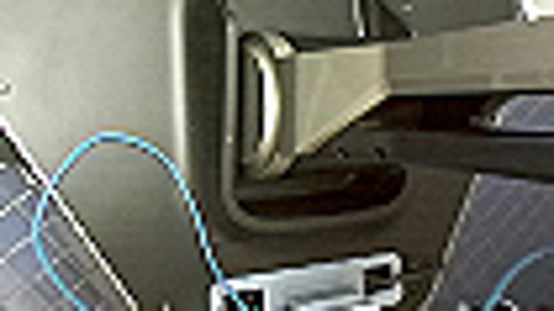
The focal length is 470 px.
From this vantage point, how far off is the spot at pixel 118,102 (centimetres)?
In camera coordinates, the spot at pixel 118,102 has a depth of 39.6 centimetres.
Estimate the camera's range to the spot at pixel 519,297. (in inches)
The depth of the spot at pixel 519,297 is 45.7 inches.
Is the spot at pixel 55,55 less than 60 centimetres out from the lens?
yes
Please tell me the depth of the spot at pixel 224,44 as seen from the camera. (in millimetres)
Looking through the camera, the spot at pixel 224,44 is about 403 millimetres away.
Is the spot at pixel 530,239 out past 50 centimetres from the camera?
yes
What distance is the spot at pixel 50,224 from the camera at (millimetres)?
In this image, the depth of the spot at pixel 50,224 is roughly 688 millimetres.
